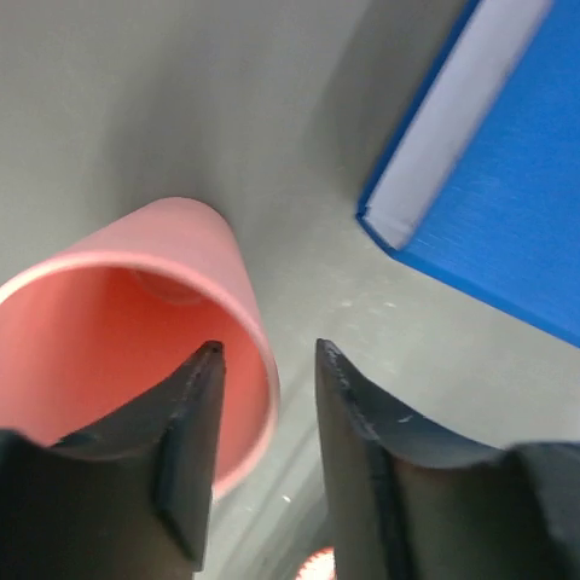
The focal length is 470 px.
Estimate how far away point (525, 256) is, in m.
0.17
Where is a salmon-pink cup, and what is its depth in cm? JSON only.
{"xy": [93, 325], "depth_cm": 20.2}
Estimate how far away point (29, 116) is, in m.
0.22
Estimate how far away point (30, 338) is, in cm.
15.7
